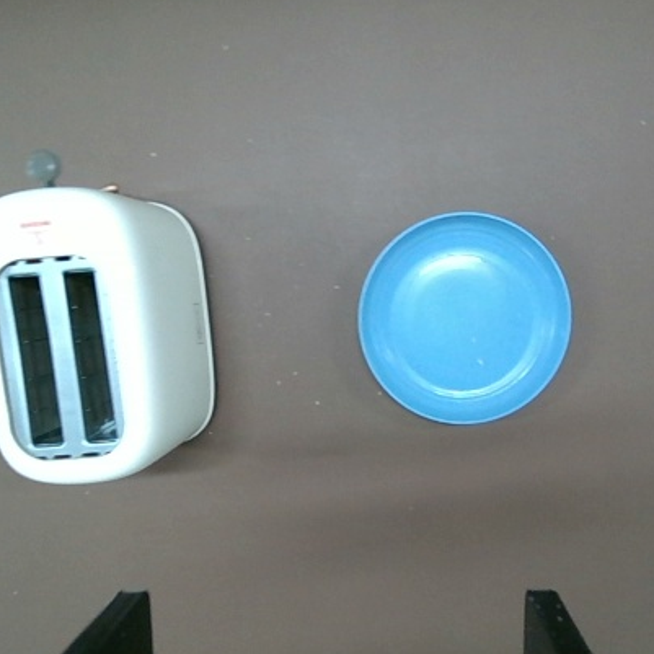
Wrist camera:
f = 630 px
With respect to the white toaster, is the blue plate located at (463, 317) on the right or the left as seen in the photo? Answer in JSON.
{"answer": "right"}
Compared with 500 mm, is the blue plate located at (463, 317) narrower? Answer in JSON.
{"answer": true}
